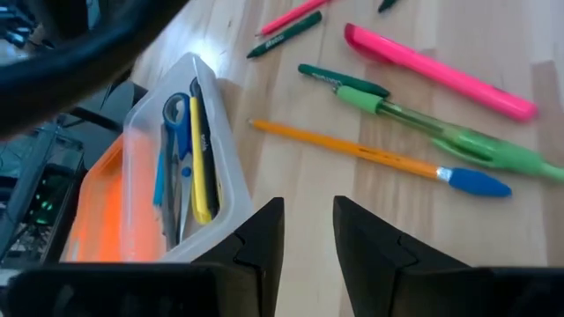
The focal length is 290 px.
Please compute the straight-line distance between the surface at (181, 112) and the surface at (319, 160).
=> ~19.0 cm
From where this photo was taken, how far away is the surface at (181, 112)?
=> 32.0 cm.
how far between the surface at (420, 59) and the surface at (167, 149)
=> Estimated: 25.6 cm.
